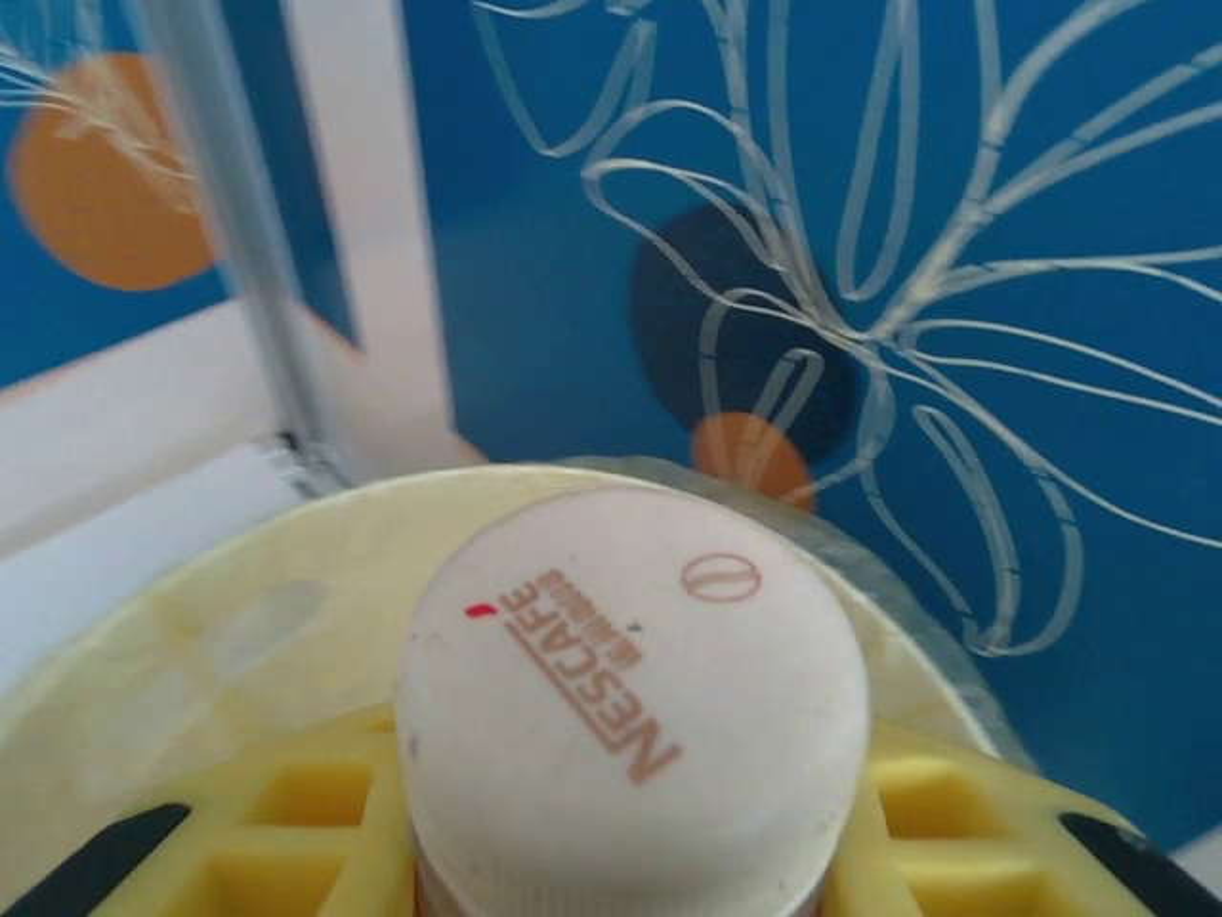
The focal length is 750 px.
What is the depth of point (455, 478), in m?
0.246
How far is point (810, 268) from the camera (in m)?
0.241
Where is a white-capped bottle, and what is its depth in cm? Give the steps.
Pixel: (634, 711)
Endpoints: (396, 701), (865, 701)
Span in the image = 865 - 396 = 469 px
Actual span: about 3.8 cm
Distance = focal length * actual span / span in the image = 750 * 3.8 / 469 = 6.1 cm
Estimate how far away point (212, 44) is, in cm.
47.3
